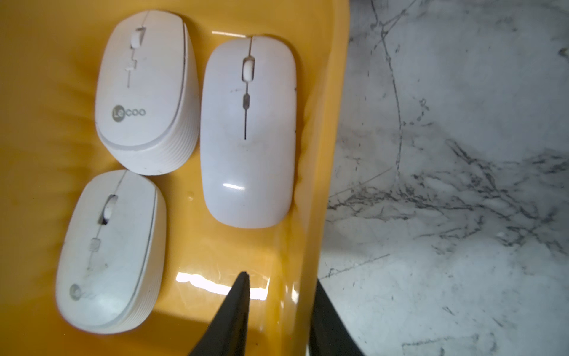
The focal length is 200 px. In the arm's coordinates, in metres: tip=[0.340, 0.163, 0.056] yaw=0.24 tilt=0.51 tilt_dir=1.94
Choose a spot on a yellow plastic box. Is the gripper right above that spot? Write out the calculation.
Yellow plastic box: at (46, 92)
Spot straight below the gripper: (282, 261)
Error right in the picture ≈ -0.142 m
Error up in the picture ≈ 0.096 m
Picture right, in the arm's axes = (cos(yaw), sin(yaw)) = (cos(0.24), sin(0.24)) = (0.971, 0.238)
Picture up, in the arm's axes = (-sin(yaw), cos(yaw)) = (-0.238, 0.971)
Move = error right × picture right + error up × picture up = -0.142 × (0.971, 0.238) + 0.096 × (-0.238, 0.971) = (-0.161, 0.059) m
Goal = tip + move = (0.340, 0.163) + (-0.161, 0.059) = (0.179, 0.222) m
Length of the move = √((-0.161)² + 0.059²) = 0.171 m
Lined up (within 0.02 m)? 0.171 ≥ 0.02, so no
